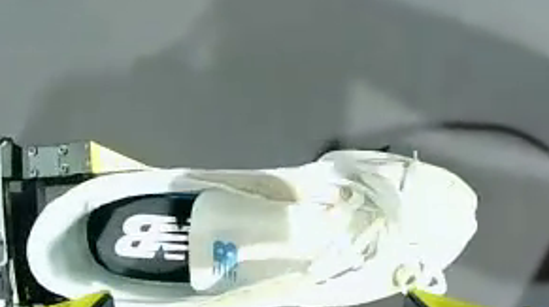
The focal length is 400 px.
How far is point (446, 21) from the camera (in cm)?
32.0
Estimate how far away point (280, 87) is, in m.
0.299
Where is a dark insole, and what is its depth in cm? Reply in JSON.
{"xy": [140, 230], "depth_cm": 24.0}
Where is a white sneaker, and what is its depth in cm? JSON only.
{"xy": [353, 228], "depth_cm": 20.9}
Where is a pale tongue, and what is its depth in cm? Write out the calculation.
Location: (248, 240)
Edge pixels: (189, 241), (329, 241)
Size in pixels = 329 - 189 = 140 px
Actual size ~ 7.2 cm
Depth = focal length * actual size / size in pixels = 400 * 7.2 / 140 = 20.6 cm
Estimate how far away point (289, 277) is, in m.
0.196
